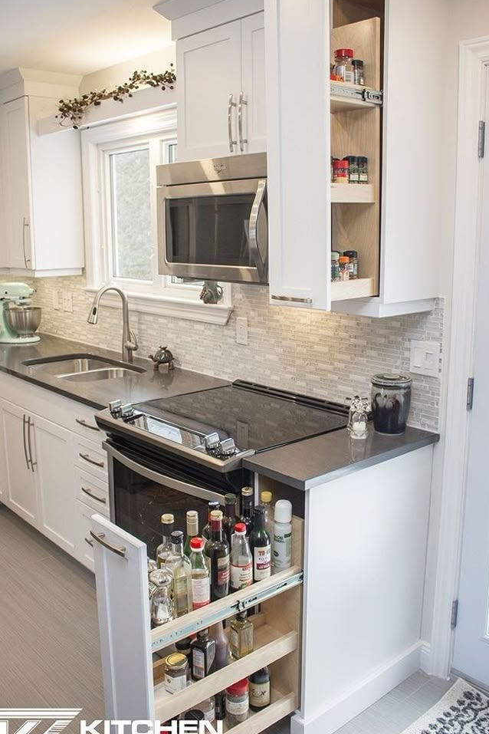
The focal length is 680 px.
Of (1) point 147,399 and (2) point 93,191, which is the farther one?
(2) point 93,191

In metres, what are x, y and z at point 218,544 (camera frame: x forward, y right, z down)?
(1.85, -0.07, 0.48)

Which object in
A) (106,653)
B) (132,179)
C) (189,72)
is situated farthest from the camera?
(132,179)

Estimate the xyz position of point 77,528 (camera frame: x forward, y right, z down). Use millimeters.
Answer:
(3105, -761, 735)

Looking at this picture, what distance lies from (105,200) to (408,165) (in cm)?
230

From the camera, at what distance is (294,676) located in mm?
2085

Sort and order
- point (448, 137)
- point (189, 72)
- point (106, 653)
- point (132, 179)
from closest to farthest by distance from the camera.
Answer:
point (106, 653) < point (448, 137) < point (189, 72) < point (132, 179)

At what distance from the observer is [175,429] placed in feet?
7.79

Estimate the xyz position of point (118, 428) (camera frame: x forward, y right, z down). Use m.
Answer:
(2.49, -0.46, 0.22)

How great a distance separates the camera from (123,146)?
3.69 metres

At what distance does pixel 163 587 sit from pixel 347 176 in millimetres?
1282

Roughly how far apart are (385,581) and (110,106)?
2543 mm

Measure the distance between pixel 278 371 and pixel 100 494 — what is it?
35.9 inches

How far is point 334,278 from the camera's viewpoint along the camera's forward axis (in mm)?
2055

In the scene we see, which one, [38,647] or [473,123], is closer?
[473,123]

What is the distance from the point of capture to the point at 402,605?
7.80 ft

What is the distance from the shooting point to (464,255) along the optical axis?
2.18m

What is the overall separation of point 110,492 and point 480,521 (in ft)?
4.57

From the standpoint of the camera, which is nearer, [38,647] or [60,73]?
[38,647]

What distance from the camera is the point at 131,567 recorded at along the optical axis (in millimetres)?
1633

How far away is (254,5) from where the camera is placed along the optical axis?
2313 mm

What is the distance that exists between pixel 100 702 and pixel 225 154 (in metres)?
1.97

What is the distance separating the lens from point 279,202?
202cm
